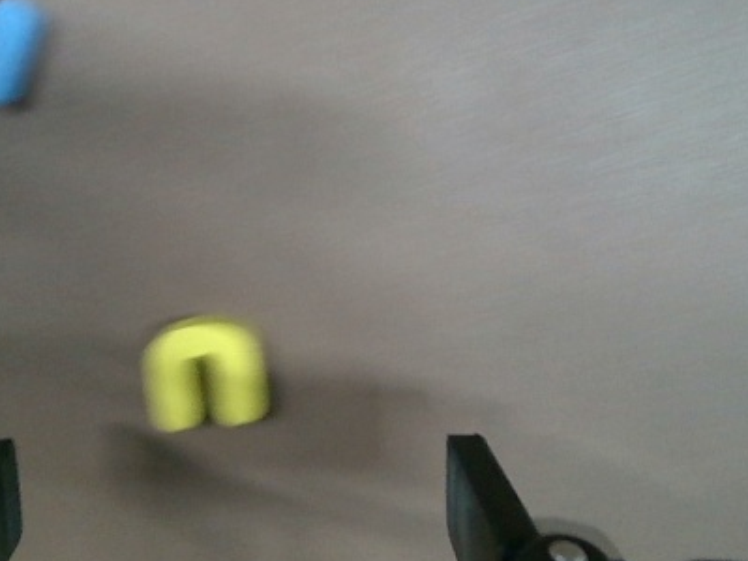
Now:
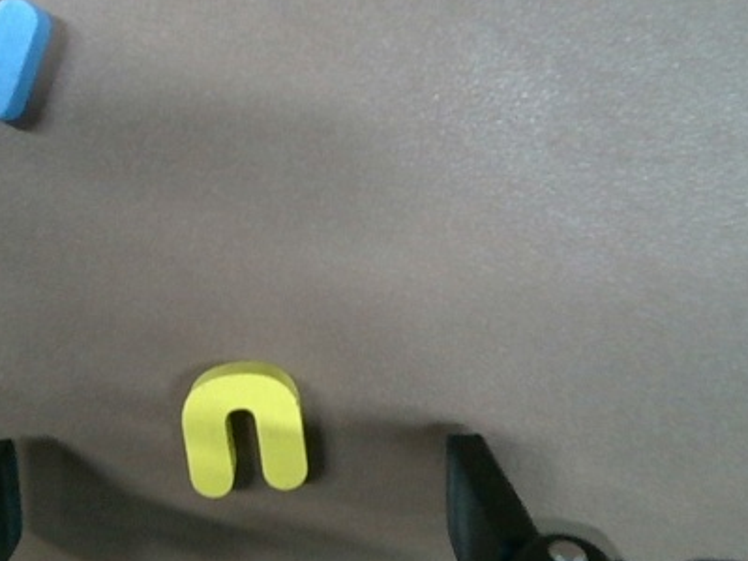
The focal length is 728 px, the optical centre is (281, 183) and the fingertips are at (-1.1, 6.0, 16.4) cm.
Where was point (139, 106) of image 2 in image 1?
[121, 92]
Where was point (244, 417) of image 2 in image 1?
[206, 362]
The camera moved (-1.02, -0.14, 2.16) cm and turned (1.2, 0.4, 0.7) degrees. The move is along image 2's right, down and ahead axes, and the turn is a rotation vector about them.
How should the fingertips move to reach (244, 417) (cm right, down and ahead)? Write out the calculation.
Match in image 1: (206, 362)
Lens distortion: small
With the camera's turn undone = (206, 362) rotated by (-1.2, -0.4, -0.7) degrees = (203, 379)
Parallax in x = 203 - 244 = -41 px
Pixels from centre = 203 - 281 = -78 px
Depth = (focal length * move right - pixels from centre * move ahead) / parallax = (728 * (-1.02) - (-78) * 2.16) / (-41) = (-742.56 - (-168.48)) / (-41) = -574.08 / (-41) = 14.0 cm
Right of the camera = (x - centre x) * depth / focal length = (244 - 281) * 14.0 / 728 = -0.7 cm
Down from the camera = (y - centre y) * depth / focal length = (417 - 183) * 14.0 / 728 = 4.5 cm
From the fingertips = (right, down, depth) - fingertips = (-0.7, 4.5, 14.0) - (-1.1, 6.0, 16.4) = (0.4, -1.5, -2.4) cm
Between the fingers? maybe
